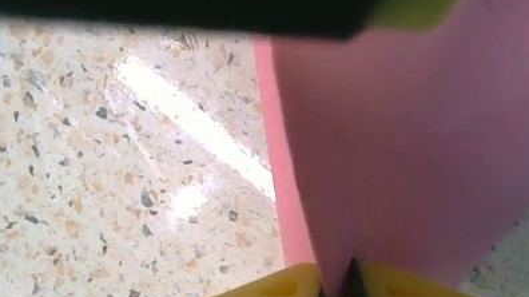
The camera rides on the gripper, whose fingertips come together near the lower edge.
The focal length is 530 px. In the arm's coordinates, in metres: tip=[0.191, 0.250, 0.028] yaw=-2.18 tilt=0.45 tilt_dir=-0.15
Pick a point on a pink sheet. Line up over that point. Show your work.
Pink sheet: pixel (416, 142)
Going straight down, the gripper lands at: (353, 265)
Error right in the picture ≈ 0.012 m
Error up in the picture ≈ 0.024 m
Picture right, in the arm's axes = (cos(yaw), sin(yaw)) = (cos(-2.18), sin(-2.18)) = (-0.572, -0.820)
Picture up, in the arm's axes = (-sin(yaw), cos(yaw)) = (0.820, -0.572)
Move = error right * picture right + error up * picture up = 0.012 * (-0.572, -0.820) + 0.024 * (0.820, -0.572) = (0.013, -0.024) m
New position = tip + move = (0.191, 0.250) + (0.013, -0.024) = (0.204, 0.226) m
Distance to move = sqrt(0.013^2 + (-0.024)^2) = 0.027 m
Lined up before the move (within 0.02 m)? 0.027 >= 0.02, so no
